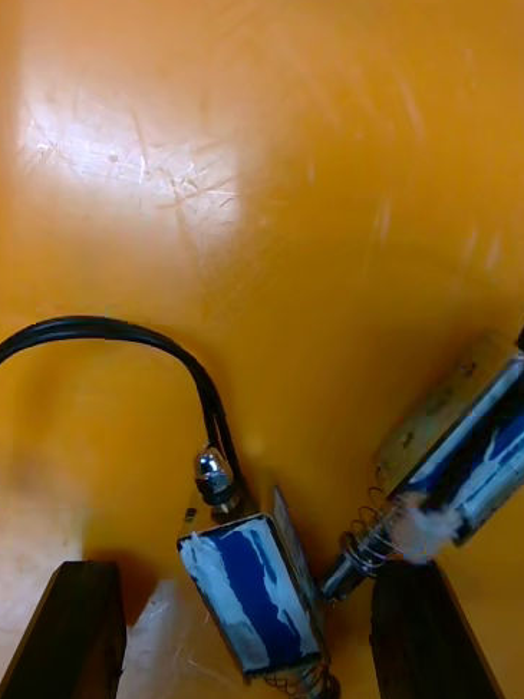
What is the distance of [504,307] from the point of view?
0.318 feet

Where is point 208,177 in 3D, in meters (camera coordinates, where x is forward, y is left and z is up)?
(0.093, 0.009, 0.029)

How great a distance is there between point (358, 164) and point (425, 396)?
4.2 centimetres

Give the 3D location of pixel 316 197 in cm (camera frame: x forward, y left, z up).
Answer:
(9.3, -0.9, 2.6)

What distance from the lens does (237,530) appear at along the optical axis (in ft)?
0.288

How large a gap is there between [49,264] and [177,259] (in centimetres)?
2.2

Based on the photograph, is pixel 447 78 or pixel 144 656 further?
pixel 144 656

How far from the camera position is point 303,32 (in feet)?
0.290

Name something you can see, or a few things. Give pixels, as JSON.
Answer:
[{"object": "black cable", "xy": [79, 329]}]

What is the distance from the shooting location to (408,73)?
9.0 centimetres

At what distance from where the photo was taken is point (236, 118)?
9.1 centimetres

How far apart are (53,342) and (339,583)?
0.066m

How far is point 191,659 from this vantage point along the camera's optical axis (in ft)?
0.361

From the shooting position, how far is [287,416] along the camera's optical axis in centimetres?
10.1

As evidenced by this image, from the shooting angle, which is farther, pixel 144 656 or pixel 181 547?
pixel 144 656

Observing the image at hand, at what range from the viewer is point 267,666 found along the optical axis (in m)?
0.094

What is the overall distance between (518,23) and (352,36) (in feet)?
0.089

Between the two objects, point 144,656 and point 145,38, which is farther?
point 144,656
